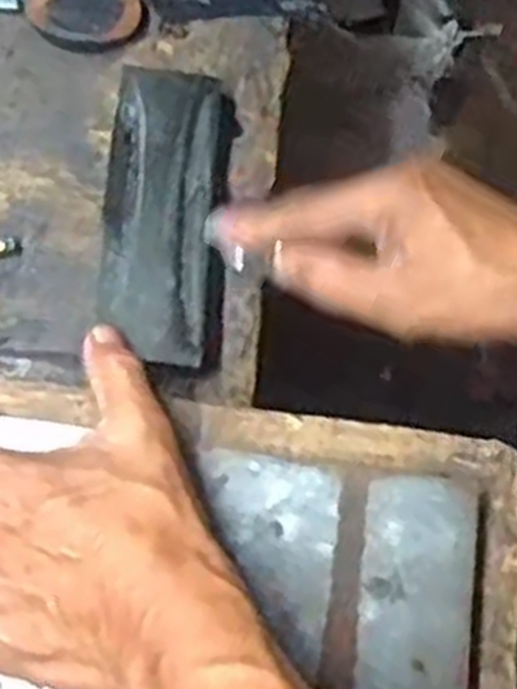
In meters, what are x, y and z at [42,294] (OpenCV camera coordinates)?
(-0.098, -0.023, 0.465)

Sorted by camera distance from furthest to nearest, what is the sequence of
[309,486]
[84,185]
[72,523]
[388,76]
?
[388,76]
[84,185]
[309,486]
[72,523]

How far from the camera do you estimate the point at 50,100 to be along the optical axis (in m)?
0.500

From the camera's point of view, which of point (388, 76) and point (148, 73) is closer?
point (148, 73)

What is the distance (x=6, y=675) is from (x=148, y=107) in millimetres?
257

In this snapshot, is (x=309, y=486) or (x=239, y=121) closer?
(x=309, y=486)

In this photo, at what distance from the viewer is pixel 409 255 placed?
42.0 centimetres

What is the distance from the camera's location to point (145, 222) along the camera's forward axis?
0.467m

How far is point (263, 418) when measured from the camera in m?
0.420

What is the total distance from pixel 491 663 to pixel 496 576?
31 millimetres

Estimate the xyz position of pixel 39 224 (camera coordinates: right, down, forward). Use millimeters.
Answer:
(-103, -57, 478)

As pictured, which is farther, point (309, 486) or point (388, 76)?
point (388, 76)

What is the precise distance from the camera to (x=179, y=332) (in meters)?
0.448

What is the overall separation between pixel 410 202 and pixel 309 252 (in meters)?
0.049

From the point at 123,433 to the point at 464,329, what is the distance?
5.54 inches

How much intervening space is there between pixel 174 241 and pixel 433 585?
185 mm

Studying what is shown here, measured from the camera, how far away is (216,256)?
467 millimetres

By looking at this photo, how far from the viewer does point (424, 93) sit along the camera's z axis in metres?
0.793

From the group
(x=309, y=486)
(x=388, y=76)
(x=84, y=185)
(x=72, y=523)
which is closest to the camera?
(x=72, y=523)

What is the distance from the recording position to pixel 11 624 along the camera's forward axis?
1.223 feet

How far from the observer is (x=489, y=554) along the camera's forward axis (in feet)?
1.353

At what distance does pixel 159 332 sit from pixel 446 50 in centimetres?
44.8

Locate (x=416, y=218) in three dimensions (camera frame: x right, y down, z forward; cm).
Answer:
(6.5, -5.2, 41.8)
